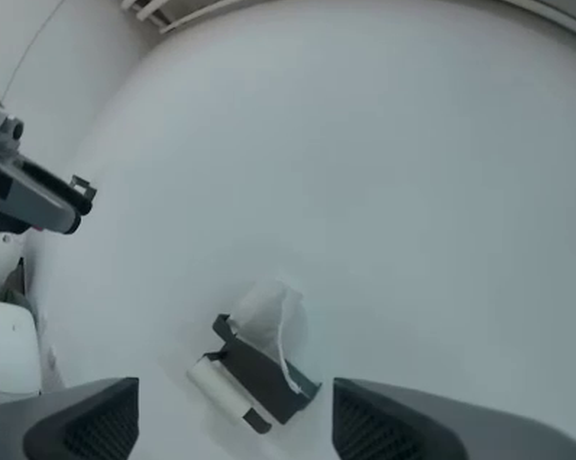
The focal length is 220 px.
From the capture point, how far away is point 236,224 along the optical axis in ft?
1.398

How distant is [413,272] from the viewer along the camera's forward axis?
305 millimetres

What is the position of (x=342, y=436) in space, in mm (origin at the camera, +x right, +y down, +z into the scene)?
(26, 77, 63)

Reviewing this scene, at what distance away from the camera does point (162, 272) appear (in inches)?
17.36

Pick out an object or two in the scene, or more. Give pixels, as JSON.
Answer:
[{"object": "holder", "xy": [265, 376]}]

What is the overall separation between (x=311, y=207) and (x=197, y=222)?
0.831 feet

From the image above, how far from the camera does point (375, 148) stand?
40.3cm

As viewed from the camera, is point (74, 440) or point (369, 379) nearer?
point (74, 440)

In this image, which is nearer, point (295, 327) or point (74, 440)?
point (74, 440)

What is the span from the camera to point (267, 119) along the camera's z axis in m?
0.524

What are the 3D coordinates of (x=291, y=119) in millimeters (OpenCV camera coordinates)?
(15, -254, 496)

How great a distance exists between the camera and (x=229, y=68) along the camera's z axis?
2.339 feet

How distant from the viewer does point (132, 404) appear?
0.053m

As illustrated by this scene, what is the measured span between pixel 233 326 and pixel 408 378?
255 mm

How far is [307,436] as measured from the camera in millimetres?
241

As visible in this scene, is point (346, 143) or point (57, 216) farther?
point (346, 143)

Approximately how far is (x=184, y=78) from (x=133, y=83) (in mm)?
837

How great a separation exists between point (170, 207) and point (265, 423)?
0.521 m
